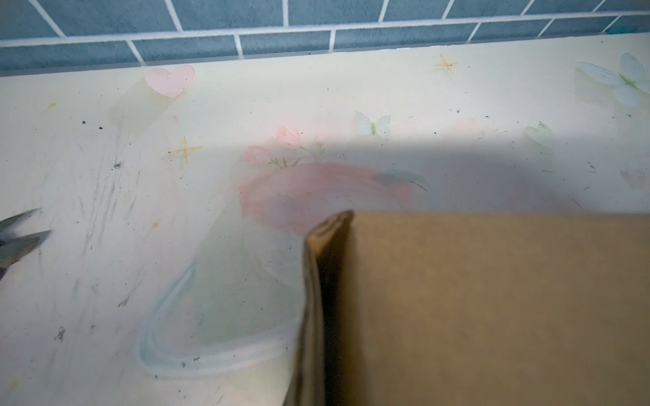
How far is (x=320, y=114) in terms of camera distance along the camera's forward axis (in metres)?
0.255

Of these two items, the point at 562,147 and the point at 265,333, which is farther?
the point at 562,147

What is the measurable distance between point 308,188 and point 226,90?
0.149m

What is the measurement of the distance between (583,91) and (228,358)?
1.639 feet

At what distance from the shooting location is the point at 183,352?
16.6 cm

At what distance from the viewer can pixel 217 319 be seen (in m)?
0.175

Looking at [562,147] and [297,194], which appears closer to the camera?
[297,194]

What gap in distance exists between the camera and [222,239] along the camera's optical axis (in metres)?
0.197

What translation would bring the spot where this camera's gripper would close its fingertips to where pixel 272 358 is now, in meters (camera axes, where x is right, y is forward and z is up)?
(-0.032, 0.074, -0.043)

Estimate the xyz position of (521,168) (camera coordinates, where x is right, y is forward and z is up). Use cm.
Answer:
(22.2, 24.6, 5.4)

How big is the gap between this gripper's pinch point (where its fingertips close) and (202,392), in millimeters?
117

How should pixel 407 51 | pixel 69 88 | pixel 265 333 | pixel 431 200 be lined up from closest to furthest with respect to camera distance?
pixel 265 333 < pixel 431 200 < pixel 69 88 < pixel 407 51

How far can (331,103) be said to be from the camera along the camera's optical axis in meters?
0.261

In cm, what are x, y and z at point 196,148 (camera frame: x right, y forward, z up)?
(-12.0, 22.9, 6.9)

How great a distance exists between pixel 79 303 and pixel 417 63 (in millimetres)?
418

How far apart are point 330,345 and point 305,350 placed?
24 mm

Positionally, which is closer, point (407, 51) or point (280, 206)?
point (280, 206)

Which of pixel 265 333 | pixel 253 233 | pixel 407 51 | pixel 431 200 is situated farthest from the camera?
pixel 407 51

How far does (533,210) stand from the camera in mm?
228

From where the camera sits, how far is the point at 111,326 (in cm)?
16.9

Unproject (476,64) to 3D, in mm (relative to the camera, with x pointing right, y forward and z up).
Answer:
(212, 302, 194)

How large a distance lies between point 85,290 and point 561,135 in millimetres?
497

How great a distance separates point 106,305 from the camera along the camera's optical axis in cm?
17.4

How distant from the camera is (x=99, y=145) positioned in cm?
22.4

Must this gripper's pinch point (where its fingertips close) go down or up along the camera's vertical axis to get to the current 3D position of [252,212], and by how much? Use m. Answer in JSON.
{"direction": "up", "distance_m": 0.058}

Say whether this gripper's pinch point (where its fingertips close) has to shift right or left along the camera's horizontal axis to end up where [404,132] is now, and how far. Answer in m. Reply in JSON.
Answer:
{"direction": "right", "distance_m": 0.098}

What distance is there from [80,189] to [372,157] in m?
0.276
